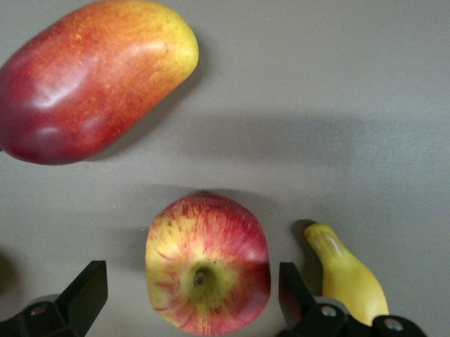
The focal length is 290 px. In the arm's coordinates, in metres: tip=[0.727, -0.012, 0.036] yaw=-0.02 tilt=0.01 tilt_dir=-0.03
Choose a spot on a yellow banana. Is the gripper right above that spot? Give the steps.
Yellow banana: at (350, 283)
Spot straight below the gripper: (192, 278)
Error right in the picture ≈ 0.096 m
Error up in the picture ≈ -0.012 m
Picture right, in the arm's axes = (cos(yaw), sin(yaw)) = (cos(-0.02), sin(-0.02)) = (1.000, -0.020)
Picture up, in the arm's axes = (-sin(yaw), cos(yaw)) = (0.020, 1.000)
Move = error right · picture right + error up · picture up = 0.096 · (1.000, -0.020) + (-0.012) · (0.020, 1.000) = (0.096, -0.014) m
New position = tip + move = (0.727, -0.012) + (0.096, -0.014) = (0.823, -0.026) m
Length of the move = √(0.096² + (-0.014)²) = 0.097 m
Lined up (within 0.02 m)? 0.097 ≥ 0.02, so no
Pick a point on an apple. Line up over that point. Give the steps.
Apple: at (207, 254)
Spot straight below the gripper: (192, 278)
Error right in the picture ≈ 0.009 m
Error up in the picture ≈ 0.023 m
Picture right, in the arm's axes = (cos(yaw), sin(yaw)) = (cos(-0.02), sin(-0.02)) = (1.000, -0.020)
Picture up, in the arm's axes = (-sin(yaw), cos(yaw)) = (0.020, 1.000)
Move = error right · picture right + error up · picture up = 0.009 · (1.000, -0.020) + 0.023 · (0.020, 1.000) = (0.009, 0.023) m
New position = tip + move = (0.727, -0.012) + (0.009, 0.023) = (0.736, 0.011) m
Length of the move = √(0.009² + 0.023²) = 0.025 m
Lined up before moving (within 0.02 m)? 0.025 ≥ 0.02, so no
